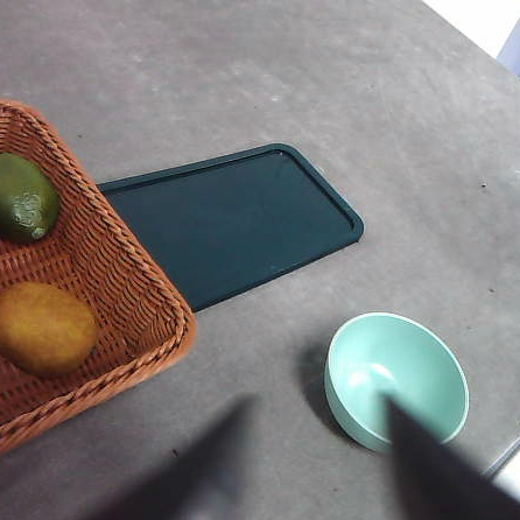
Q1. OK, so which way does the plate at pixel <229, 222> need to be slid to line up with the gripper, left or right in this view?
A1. right

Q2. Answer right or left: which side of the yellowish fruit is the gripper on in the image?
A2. right

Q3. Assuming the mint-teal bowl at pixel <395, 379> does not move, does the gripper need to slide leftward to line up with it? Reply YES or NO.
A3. NO

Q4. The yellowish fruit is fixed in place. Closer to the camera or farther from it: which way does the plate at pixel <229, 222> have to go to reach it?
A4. closer

